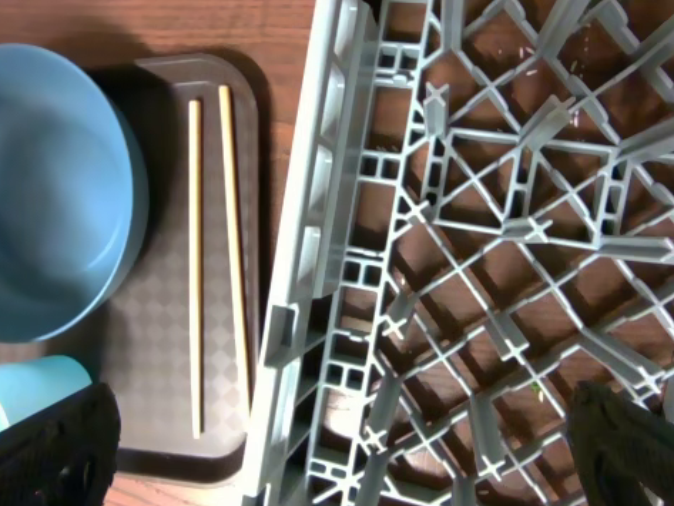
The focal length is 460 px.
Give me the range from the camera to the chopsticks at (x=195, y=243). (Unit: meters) It's about 0.324 meters away.
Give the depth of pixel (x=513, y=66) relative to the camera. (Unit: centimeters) Pixel (x=513, y=66) sits about 27.7 centimeters away.
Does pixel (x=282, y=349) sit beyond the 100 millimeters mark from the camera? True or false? True.
